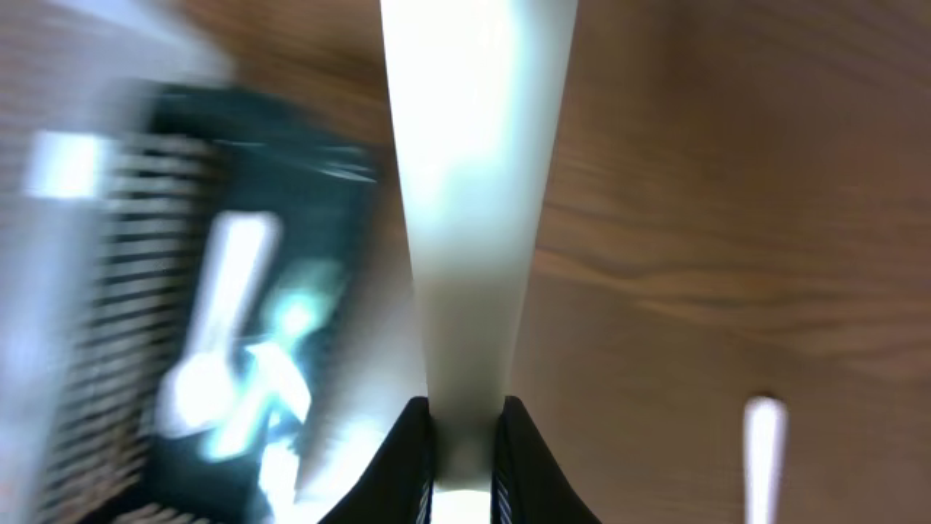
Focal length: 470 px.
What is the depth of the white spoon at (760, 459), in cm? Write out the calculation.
Real size ≈ 2.7 cm
Edges: (744, 459), (782, 461)
Apparent size = √((782 − 744)² + (461 − 459)²) = 38 px
Depth = focal length × real size / apparent size = 470 × 2.7 / 38 = 33.4 cm
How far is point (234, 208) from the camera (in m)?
0.32
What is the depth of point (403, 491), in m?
0.06
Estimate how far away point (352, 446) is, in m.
0.34
